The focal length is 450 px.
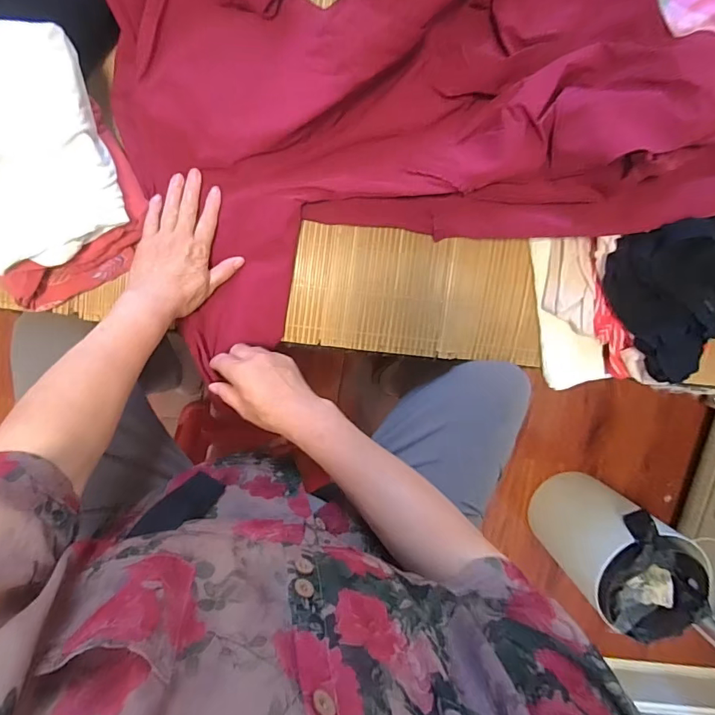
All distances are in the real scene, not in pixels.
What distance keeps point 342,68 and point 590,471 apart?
1.048 m

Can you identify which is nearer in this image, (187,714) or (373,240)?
(187,714)

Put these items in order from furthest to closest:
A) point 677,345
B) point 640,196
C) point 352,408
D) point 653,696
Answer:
point 653,696, point 352,408, point 677,345, point 640,196

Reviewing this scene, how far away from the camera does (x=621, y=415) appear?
1151 millimetres

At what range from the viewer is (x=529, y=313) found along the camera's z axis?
0.592 meters

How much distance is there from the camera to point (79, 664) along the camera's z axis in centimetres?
20.5

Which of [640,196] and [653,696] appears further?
[653,696]

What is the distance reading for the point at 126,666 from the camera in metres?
0.205

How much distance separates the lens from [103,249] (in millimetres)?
459

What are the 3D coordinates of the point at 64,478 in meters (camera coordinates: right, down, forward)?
(-0.210, 0.085, 0.303)

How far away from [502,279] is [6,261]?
0.560 meters

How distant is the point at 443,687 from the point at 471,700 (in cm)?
3.2

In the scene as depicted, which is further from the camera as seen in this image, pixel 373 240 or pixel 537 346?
pixel 537 346

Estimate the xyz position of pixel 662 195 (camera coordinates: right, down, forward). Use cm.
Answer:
(30.0, -16.6, 48.1)

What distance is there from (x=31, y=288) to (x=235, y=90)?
0.312 metres

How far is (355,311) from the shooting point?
55.5 centimetres

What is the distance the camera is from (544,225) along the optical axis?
1.757ft

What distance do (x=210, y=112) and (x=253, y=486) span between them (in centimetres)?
39.9

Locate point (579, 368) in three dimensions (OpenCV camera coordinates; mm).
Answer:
(273, 9, 607)

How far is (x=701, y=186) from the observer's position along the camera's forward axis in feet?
1.517

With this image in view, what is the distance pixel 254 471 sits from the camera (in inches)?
18.72

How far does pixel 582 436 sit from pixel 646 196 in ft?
2.497

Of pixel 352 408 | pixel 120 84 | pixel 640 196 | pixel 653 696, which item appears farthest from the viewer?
pixel 653 696
